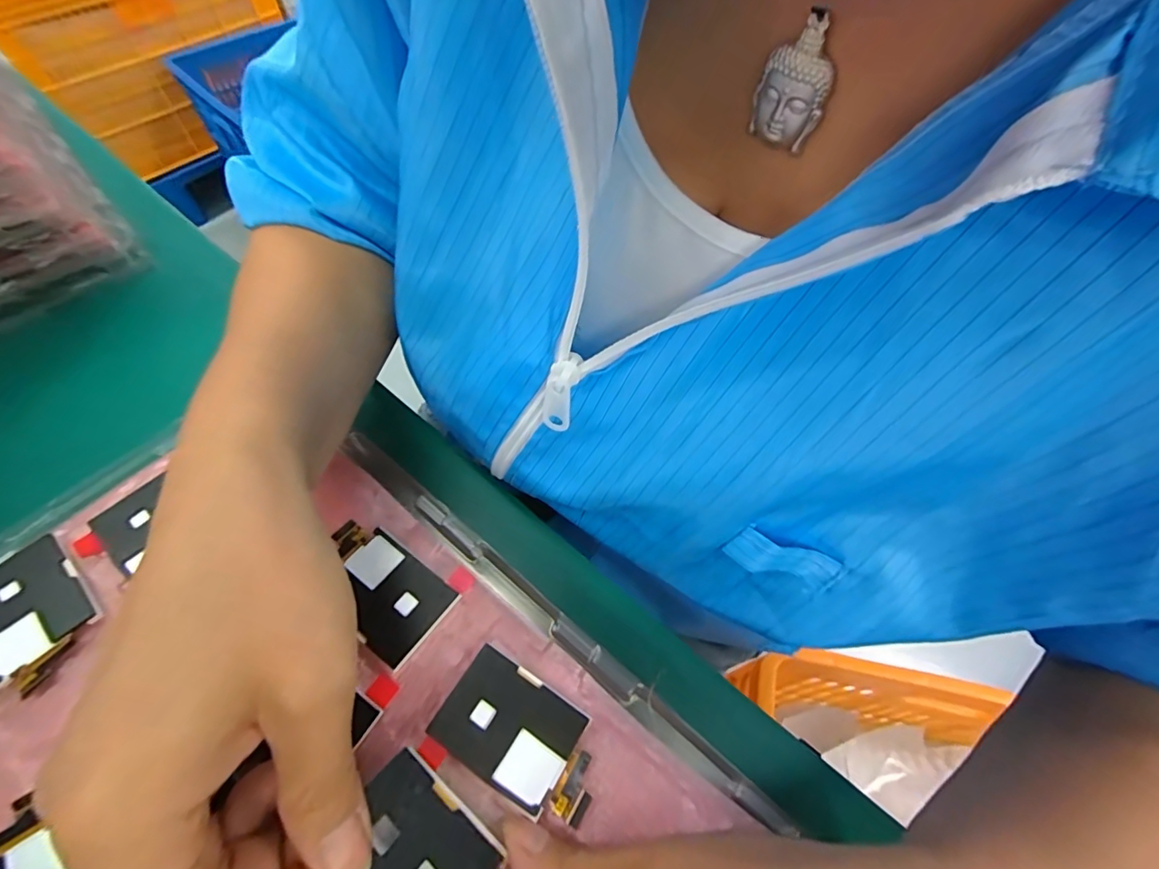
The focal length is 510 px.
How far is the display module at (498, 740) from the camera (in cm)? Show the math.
Edges: (453, 688), (564, 768)
Real size ≈ 4.7 cm
Apparent size = √((564 - 453)² + (768 - 688)²) = 137 px
Distance from the camera = focal length · real size / apparent size = 510 · 4.7 / 137 = 17.5 cm
